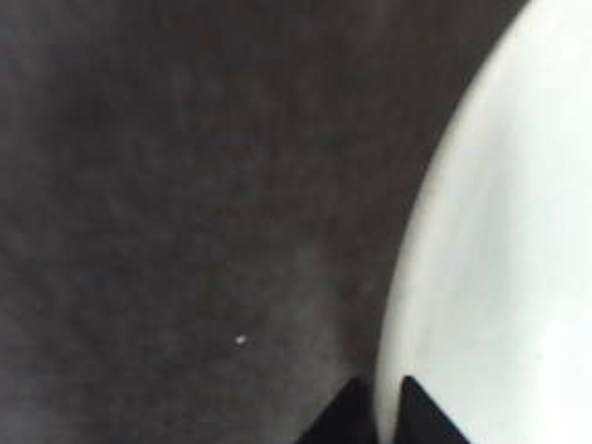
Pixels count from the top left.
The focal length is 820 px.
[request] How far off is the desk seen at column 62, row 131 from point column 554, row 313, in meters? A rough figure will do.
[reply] about 0.10 meters
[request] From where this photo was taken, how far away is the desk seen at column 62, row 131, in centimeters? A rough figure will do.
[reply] about 16 centimeters
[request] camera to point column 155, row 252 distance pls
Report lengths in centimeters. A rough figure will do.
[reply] about 16 centimeters
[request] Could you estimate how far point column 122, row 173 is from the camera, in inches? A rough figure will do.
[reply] about 6 inches
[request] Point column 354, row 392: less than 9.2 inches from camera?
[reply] yes
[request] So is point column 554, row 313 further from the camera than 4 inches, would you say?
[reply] yes
